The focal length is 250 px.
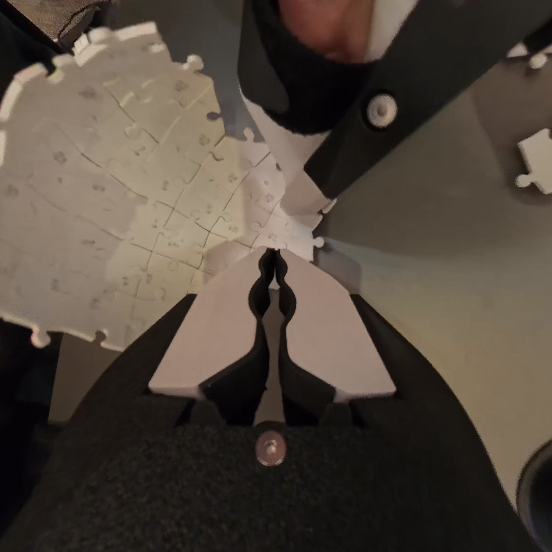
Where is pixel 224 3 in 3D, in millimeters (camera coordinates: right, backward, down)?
(-32, -154, -169)

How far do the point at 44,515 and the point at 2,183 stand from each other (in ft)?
0.30

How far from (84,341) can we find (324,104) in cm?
24.6

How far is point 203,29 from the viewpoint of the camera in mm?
159

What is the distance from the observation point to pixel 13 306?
8.5 cm

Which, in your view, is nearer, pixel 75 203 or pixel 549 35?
pixel 549 35

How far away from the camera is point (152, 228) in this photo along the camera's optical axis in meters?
0.13

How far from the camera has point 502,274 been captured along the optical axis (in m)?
0.13

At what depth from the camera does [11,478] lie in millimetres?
215

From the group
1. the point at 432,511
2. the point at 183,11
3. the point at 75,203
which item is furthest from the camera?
the point at 183,11

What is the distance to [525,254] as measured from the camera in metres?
0.12

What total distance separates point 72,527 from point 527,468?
7.37 inches

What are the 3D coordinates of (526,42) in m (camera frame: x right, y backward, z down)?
(0.050, -0.050, -0.047)

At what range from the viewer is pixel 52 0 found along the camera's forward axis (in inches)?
41.06

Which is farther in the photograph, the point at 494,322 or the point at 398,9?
the point at 494,322

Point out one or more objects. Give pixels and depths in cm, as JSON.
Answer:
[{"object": "grey table", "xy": [430, 264], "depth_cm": 13.4}]

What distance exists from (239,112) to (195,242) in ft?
0.28

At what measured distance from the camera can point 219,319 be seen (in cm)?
8.3
